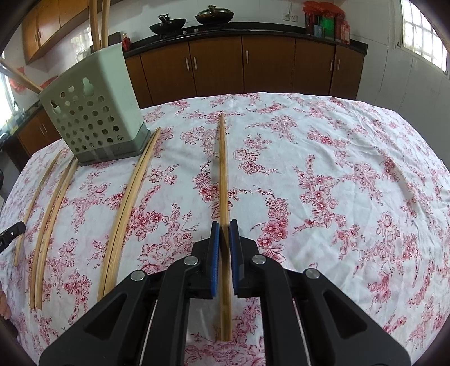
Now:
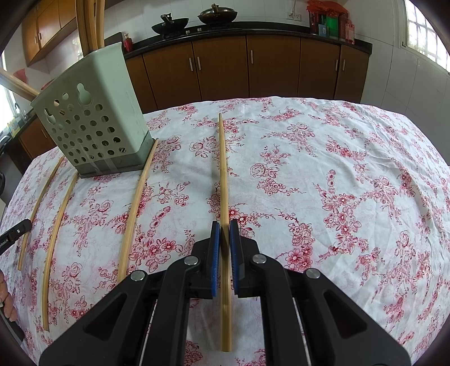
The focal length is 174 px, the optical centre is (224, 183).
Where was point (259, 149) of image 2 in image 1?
[242, 137]
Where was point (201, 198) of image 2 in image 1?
[188, 177]
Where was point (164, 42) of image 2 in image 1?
[161, 41]
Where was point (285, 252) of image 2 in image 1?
[261, 222]
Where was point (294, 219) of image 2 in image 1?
[271, 194]
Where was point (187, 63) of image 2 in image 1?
[183, 62]
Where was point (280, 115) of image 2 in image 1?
[266, 108]
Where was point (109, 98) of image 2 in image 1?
[110, 91]
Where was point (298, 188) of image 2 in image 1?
[277, 169]
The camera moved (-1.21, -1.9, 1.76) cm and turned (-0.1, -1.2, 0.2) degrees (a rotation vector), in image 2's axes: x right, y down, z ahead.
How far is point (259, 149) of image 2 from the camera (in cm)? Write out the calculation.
Same point in image 1: (242, 137)
Lens distortion: small
Without the rotation = (242, 137) rotated by (0.1, 1.2, -0.2) degrees = (246, 136)
Parallax in x = 246 - 259 = -13 px
Pixels from centre = 246 - 224 = 22 px
Depth = (focal length * move right - pixels from centre * move ahead) / parallax = (174 * (-1.21) - 22 * 1.76) / (-13) = (-210.54 - 38.72) / (-13) = -249.26 / (-13) = 19.2 cm
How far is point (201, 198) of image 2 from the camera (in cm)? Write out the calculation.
Same point in image 1: (188, 177)
Lens distortion: small
Without the rotation = (188, 177) rotated by (0.1, 1.2, -0.2) degrees = (192, 177)
Parallax in y = 177 - 198 = -21 px
Pixels from centre = 177 - 183 = -6 px
Depth = (focal length * move down - pixels from centre * move ahead) / parallax = (174 * (-1.9) - (-6) * 1.76) / (-21) = (-330.6 - (-10.56)) / (-21) = -320.04 / (-21) = 15.2 cm
